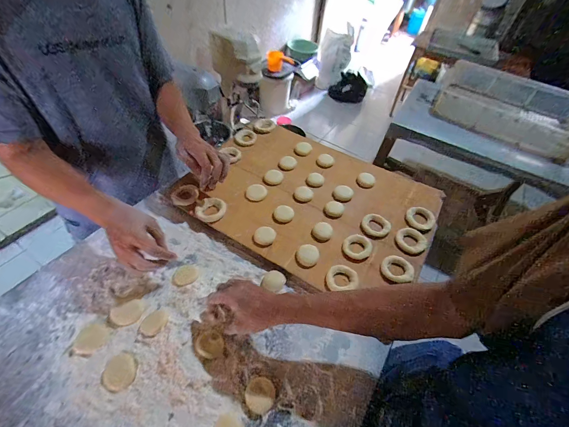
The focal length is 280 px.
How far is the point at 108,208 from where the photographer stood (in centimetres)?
51.3

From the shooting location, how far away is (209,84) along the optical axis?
1.578 metres

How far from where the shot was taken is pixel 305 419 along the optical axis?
43.0cm

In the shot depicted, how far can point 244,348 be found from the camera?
48.7 centimetres

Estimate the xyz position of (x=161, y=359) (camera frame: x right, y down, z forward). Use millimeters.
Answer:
(-197, 235, 443)

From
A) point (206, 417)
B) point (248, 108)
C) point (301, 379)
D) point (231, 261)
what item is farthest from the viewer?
point (248, 108)

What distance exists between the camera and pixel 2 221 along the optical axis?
1.714 meters

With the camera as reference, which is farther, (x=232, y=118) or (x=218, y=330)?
(x=232, y=118)

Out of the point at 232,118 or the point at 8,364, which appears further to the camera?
the point at 232,118

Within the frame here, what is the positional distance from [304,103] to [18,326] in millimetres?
2618

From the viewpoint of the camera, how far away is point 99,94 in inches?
24.91

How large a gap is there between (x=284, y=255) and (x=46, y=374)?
1.439ft

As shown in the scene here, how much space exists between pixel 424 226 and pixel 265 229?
1.227 feet

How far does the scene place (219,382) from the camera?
17.52 inches

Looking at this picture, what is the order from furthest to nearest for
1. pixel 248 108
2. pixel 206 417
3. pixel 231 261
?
pixel 248 108, pixel 231 261, pixel 206 417

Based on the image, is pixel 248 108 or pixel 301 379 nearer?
pixel 301 379

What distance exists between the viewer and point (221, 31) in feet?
5.621

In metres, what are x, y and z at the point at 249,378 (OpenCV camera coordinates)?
(-0.058, 0.274, 0.459)

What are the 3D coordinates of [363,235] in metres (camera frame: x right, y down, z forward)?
(0.178, 0.050, 0.622)

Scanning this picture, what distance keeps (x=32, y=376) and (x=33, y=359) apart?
26 millimetres

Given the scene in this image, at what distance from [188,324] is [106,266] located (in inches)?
8.95

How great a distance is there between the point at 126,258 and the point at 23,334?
214 millimetres

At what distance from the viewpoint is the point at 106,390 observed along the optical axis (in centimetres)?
42.8
